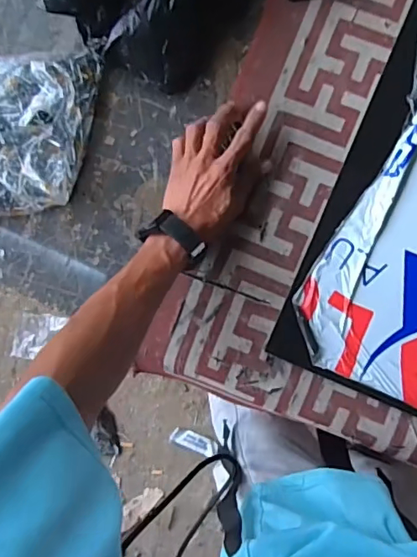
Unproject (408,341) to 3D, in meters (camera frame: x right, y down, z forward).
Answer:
(0.205, 0.065, 0.526)

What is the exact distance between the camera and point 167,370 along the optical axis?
0.572m

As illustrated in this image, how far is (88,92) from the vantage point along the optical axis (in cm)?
58.0

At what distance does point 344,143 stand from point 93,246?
29.6 cm

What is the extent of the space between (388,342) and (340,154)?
0.204 meters

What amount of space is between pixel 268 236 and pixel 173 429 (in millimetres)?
867

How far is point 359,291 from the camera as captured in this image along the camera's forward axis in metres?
0.537

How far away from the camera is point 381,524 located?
0.427 meters

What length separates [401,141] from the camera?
53.5 centimetres

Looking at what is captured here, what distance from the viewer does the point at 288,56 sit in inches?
22.13

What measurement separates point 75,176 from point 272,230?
22.9 cm

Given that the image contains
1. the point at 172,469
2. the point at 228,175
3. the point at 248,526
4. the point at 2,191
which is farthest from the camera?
the point at 172,469

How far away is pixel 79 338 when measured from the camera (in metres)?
0.382

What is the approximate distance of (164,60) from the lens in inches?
21.52

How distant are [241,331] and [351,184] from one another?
0.638ft

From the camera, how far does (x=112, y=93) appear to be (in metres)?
0.588

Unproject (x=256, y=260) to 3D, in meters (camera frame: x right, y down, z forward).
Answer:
(0.052, -0.019, 0.558)

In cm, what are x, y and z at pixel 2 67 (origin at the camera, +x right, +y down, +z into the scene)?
(-22.8, -23.3, 57.4)

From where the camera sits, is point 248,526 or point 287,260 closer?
point 248,526

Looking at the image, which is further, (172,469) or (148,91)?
(172,469)

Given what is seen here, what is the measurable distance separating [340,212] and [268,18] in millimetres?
228

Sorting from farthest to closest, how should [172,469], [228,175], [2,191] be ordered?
[172,469]
[2,191]
[228,175]
